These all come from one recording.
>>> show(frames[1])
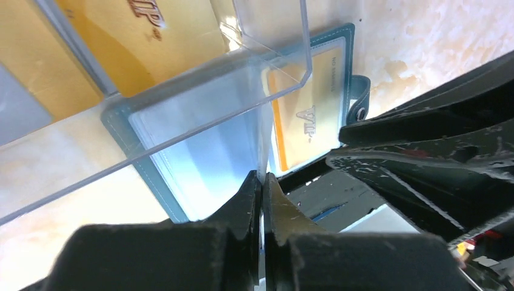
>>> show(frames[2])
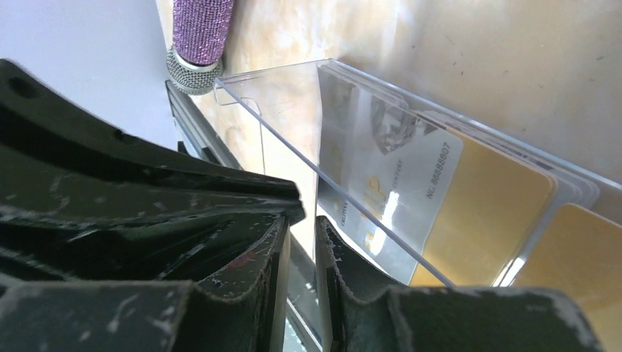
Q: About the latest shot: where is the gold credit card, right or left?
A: right
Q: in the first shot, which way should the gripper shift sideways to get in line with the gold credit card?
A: left
